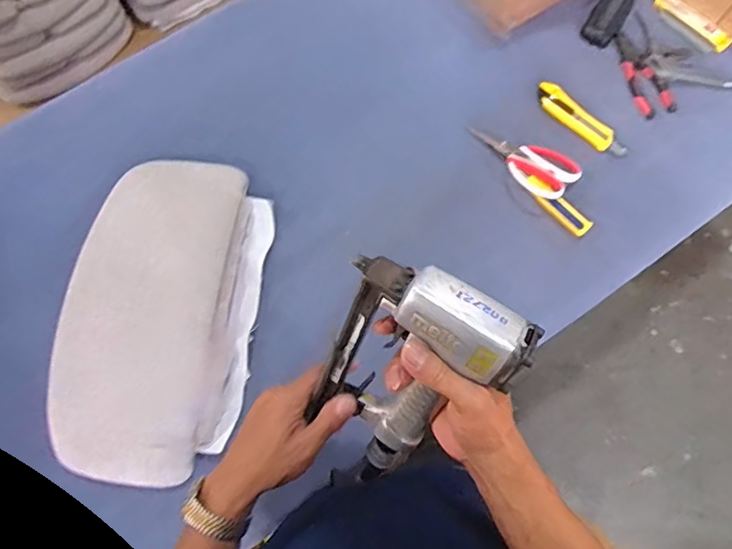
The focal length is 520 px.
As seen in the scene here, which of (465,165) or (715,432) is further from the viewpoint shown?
(715,432)

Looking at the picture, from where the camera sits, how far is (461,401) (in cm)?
35.6

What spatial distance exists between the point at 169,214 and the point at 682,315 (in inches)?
55.17

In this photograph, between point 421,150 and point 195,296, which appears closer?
point 195,296

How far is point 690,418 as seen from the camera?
1.391 m

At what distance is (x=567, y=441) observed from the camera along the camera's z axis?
4.671 ft

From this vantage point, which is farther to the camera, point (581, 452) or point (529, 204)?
point (581, 452)

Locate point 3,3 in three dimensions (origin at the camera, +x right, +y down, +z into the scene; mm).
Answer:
(-985, -736, 1419)

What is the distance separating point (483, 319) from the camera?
343 mm

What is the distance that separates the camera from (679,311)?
1486 millimetres

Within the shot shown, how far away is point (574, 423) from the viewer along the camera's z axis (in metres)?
1.432

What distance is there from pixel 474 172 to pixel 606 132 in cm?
20.9

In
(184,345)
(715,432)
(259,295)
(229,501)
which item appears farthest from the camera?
(715,432)

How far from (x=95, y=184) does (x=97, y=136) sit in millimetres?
84

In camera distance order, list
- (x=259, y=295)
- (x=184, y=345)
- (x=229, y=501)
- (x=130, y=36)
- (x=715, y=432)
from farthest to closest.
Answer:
(x=130, y=36) > (x=715, y=432) > (x=259, y=295) > (x=184, y=345) > (x=229, y=501)

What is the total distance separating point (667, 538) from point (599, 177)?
39.93 inches

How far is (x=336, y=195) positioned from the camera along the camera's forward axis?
826 mm

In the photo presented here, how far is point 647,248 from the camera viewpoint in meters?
0.769

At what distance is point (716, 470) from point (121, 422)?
1.411m

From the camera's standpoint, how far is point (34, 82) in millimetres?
1642

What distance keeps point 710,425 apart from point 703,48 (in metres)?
0.997

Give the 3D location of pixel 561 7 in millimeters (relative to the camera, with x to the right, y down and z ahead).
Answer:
(322, -441, 864)

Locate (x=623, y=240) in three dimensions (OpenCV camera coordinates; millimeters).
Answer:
(377, -50, 766)
